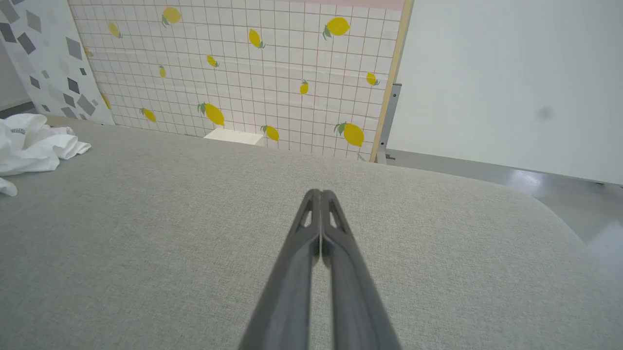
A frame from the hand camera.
**Question:** Give the depth of pixel (x=194, y=97) relative to the camera. (Unit: inches)
**Answer:** 39.5 in

**Question:** Depth to pixel (x=480, y=32), please. (Unit: inches)
**Answer:** 32.2 in

**Question:** Kindly provide the distance between pixel (x=428, y=135) and pixel (x=559, y=55). (Unit: inches)
**Answer:** 20.1 in

**Question:** What's the camera's distance to pixel (x=428, y=135) in inches?
**Answer:** 41.3 in

**Question:** Compute the depth difference, pixel (x=559, y=55) minus pixel (x=450, y=307). (Unit: inches)
**Answer:** 22.7 in

**Question:** How far back from the lens is pixel (x=501, y=301) in inches?
**Answer:** 9.1 in

**Question:** Pixel (x=194, y=97) from pixel (x=122, y=135), distance in inches?
**Answer:** 22.6 in

**Question:** In three-dimensional space, how far apart are pixel (x=501, y=301) and pixel (x=450, y=307) in inches?
**Answer:** 2.3 in

